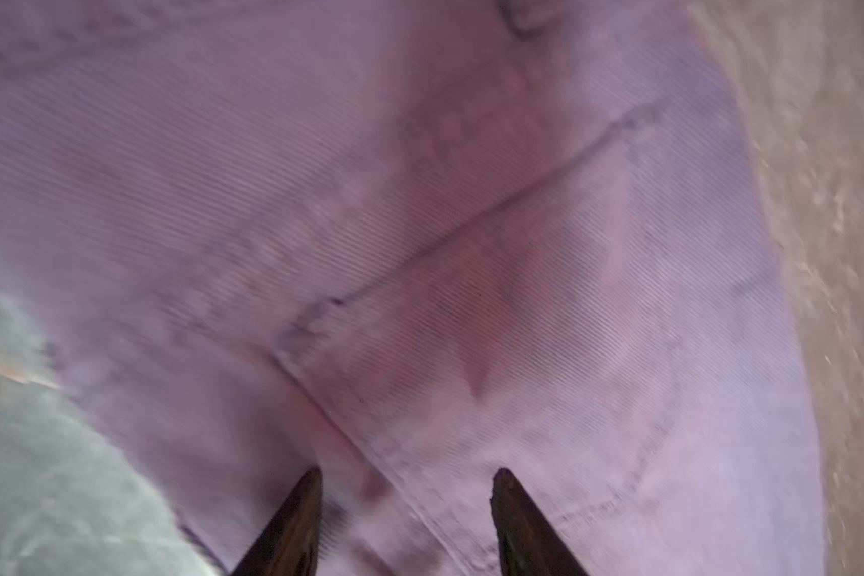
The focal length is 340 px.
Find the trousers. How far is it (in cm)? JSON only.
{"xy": [398, 229], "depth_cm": 11.0}
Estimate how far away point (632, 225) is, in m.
0.137
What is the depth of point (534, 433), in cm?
14.2
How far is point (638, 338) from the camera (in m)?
0.147
